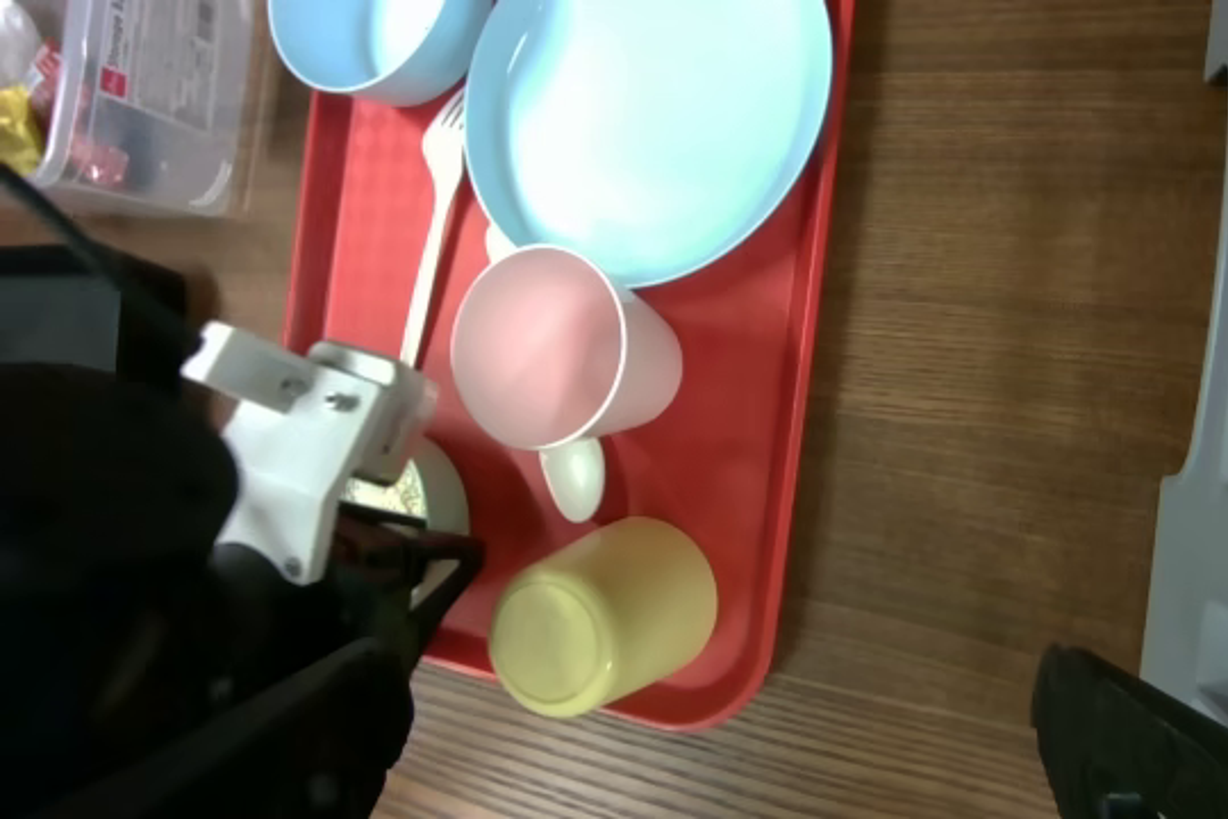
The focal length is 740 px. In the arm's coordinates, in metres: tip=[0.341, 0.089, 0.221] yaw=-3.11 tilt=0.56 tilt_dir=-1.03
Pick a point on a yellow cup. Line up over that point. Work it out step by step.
Yellow cup: at (608, 610)
Spot straight below the gripper: (883, 519)
Gap right in the picture ≈ -0.091 m
Gap up in the picture ≈ -0.029 m
Picture right, in the arm's axes = (cos(yaw), sin(yaw)) = (cos(-3.11), sin(-3.11)) = (-1.000, -0.032)
Picture up, in the arm's axes = (-sin(yaw), cos(yaw)) = (0.032, -1.000)
Move = gap right * picture right + gap up * picture up = -0.091 * (-1.000, -0.032) + (-0.029) * (0.032, -1.000) = (0.090, 0.032) m
Goal = tip + move = (0.341, 0.089) + (0.090, 0.032) = (0.431, 0.121) m
Length of the move = sqrt(0.090^2 + 0.032^2) = 0.096 m
Lined up already (within 0.02 m)? 0.096 >= 0.02, so no
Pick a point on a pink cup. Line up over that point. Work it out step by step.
Pink cup: at (562, 349)
Spot straight below the gripper: (883, 519)
Gap right in the picture ≈ -0.138 m
Gap up in the picture ≈ 0.073 m
Picture right, in the arm's axes = (cos(yaw), sin(yaw)) = (cos(-3.11), sin(-3.11)) = (-1.000, -0.032)
Picture up, in the arm's axes = (-sin(yaw), cos(yaw)) = (0.032, -1.000)
Move = gap right * picture right + gap up * picture up = -0.138 * (-1.000, -0.032) + 0.073 * (0.032, -1.000) = (0.140, -0.069) m
Goal = tip + move = (0.341, 0.089) + (0.140, -0.069) = (0.481, 0.020) m
Length of the move = sqrt(0.140^2 + (-0.069)^2) = 0.156 m
Lined up already (within 0.02 m)? 0.156 >= 0.02, so no
